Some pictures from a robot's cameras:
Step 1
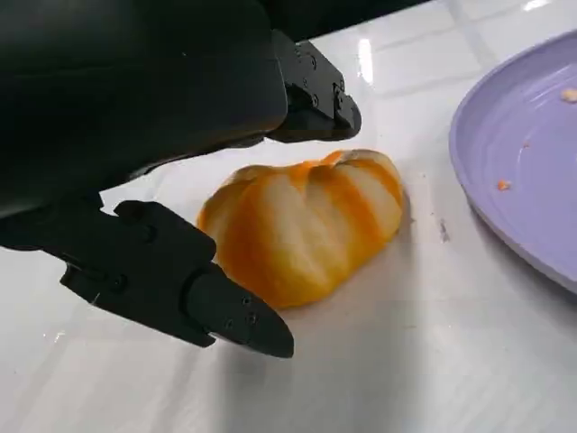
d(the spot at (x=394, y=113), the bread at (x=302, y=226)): 5.7 in
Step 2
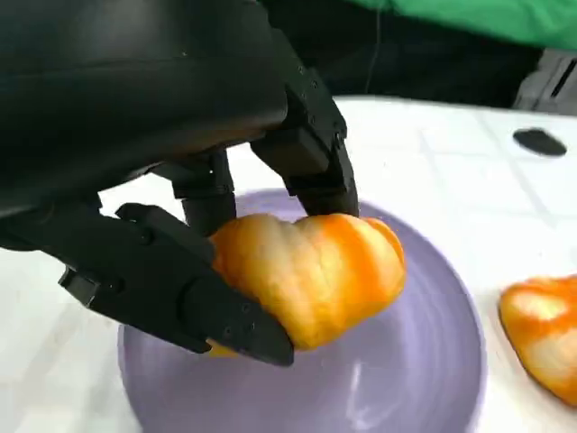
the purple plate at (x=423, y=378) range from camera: 7.7 in
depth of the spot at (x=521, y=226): 11.8 in
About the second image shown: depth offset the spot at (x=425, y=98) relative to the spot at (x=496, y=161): 10.0 in
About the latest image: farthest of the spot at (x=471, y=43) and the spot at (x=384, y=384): the spot at (x=471, y=43)
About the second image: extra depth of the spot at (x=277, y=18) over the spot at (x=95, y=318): 13.6 in
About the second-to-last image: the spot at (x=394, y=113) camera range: 9.8 in
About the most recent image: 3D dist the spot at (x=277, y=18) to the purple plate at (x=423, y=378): 21.6 in
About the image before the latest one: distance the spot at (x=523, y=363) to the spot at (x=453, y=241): 2.3 in
